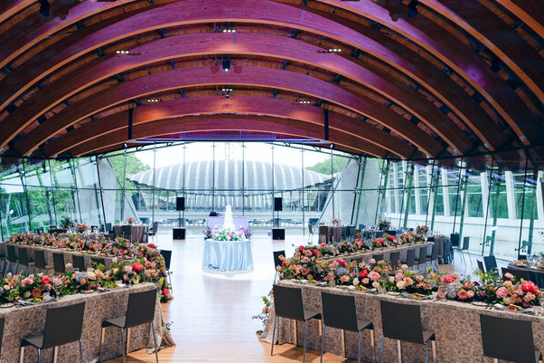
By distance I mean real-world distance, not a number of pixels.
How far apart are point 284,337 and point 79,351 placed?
3.09 metres

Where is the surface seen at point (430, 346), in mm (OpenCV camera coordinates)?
(1943, 2019, 6559)

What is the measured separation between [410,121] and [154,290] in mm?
15248

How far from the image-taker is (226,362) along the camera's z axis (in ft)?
22.9

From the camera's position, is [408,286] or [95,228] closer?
[408,286]

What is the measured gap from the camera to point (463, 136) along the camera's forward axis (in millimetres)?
18333

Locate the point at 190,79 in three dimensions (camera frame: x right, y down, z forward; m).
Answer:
(-2.94, -3.64, 17.13)

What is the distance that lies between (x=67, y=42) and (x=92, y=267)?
8.08 meters

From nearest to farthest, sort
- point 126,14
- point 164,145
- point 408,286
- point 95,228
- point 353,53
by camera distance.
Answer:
point 408,286, point 126,14, point 353,53, point 95,228, point 164,145

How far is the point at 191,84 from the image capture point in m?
17.3

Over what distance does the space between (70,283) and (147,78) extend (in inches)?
462

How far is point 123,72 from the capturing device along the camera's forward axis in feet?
56.6

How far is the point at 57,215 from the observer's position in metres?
22.7

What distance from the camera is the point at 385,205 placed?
25.8 m

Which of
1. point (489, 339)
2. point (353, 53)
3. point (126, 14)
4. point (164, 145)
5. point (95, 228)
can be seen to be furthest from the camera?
point (164, 145)

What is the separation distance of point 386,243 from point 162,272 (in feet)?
22.4

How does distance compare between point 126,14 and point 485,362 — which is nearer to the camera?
point 485,362

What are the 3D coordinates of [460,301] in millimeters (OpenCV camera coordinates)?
(2313, 1466, 6532)

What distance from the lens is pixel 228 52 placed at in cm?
1461

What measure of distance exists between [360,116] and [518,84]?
926 centimetres

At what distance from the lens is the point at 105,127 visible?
21.1m

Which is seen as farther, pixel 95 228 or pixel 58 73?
pixel 95 228

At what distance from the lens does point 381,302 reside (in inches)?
249
